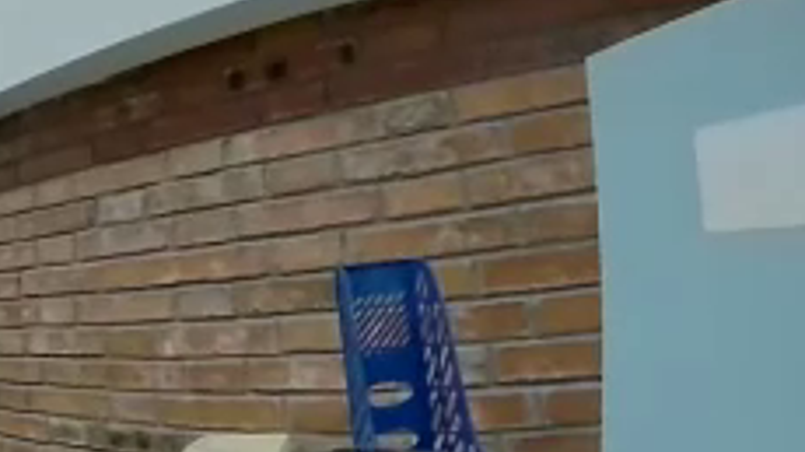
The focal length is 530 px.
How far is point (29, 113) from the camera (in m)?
0.992
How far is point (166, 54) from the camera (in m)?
0.814
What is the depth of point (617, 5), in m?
0.648
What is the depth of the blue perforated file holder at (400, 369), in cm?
53.0
